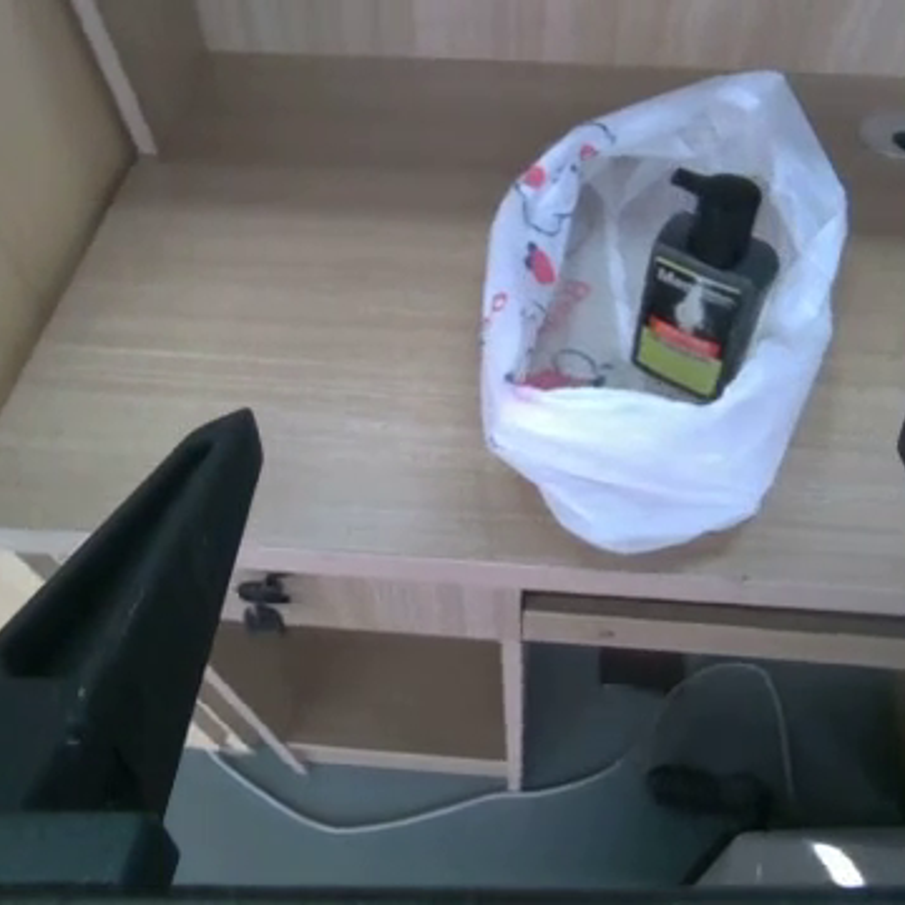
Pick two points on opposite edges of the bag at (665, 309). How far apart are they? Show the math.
Actual size ~ 20.4 cm
Opposite edges: (486, 293), (829, 325)
Apparent size = sqrt((829 - 486)**2 + (325 - 293)**2) = 344 px
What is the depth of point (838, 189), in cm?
52.6
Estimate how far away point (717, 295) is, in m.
0.43
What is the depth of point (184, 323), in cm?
53.2
